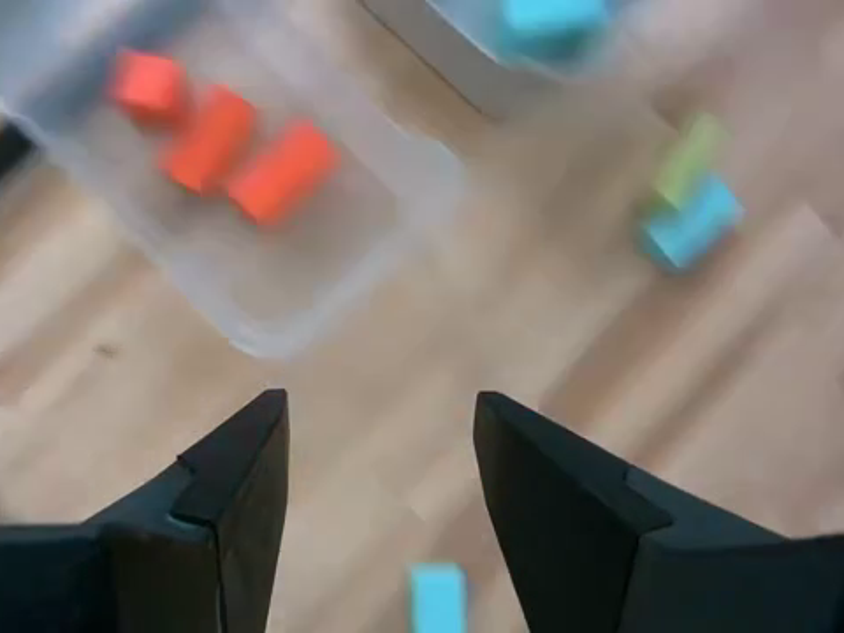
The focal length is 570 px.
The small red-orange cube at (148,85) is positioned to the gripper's left.
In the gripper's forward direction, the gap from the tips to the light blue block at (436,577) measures 16.5 centimetres.
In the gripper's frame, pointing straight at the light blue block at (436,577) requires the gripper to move down.
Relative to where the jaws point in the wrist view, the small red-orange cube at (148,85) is 7.1 centimetres up.
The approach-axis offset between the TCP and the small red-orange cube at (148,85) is 23.8 centimetres.
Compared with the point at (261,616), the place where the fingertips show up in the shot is higher.
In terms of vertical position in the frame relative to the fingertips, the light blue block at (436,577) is further down.
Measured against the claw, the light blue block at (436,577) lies right.
